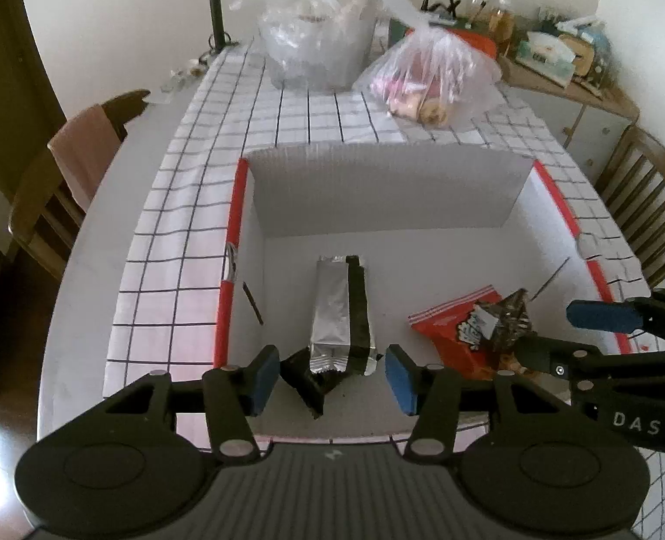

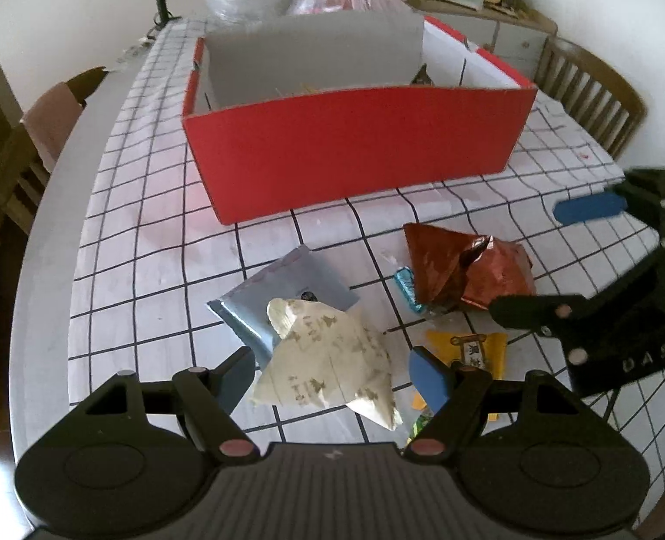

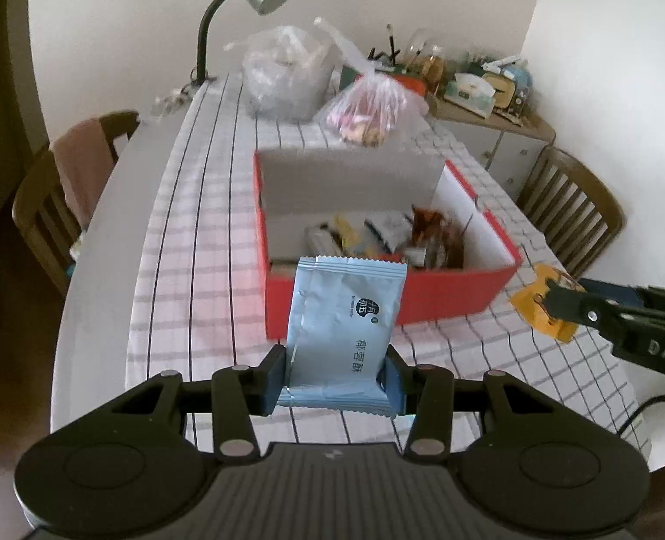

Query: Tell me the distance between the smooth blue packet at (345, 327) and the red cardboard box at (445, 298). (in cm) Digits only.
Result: 22.8
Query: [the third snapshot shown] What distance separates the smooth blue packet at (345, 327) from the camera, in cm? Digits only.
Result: 13.2
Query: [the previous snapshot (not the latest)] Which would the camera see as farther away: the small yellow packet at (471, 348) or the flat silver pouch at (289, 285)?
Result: flat silver pouch
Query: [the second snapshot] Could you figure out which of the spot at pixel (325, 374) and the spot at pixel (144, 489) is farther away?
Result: spot at pixel (325, 374)
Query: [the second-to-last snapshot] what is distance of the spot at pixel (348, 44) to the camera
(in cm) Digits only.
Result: 32.7
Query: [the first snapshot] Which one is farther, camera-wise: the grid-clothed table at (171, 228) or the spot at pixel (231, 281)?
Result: grid-clothed table at (171, 228)
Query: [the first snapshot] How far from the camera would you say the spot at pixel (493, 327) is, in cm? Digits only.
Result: 22.4
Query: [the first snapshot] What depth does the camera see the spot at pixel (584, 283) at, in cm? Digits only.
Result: 20.7
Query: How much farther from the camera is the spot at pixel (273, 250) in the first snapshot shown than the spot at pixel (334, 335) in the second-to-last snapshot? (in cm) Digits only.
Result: 17.1
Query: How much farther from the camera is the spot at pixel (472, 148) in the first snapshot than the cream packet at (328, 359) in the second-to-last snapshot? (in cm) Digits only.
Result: 10.7
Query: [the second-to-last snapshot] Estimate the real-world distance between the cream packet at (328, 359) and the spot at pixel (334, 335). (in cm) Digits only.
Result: 1.2
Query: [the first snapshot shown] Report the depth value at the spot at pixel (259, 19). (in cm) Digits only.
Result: 43.9
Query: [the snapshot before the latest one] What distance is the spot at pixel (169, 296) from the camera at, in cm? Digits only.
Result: 22.4
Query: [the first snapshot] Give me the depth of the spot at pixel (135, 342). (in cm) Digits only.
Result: 26.8
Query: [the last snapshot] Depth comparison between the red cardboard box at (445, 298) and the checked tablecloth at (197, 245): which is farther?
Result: checked tablecloth
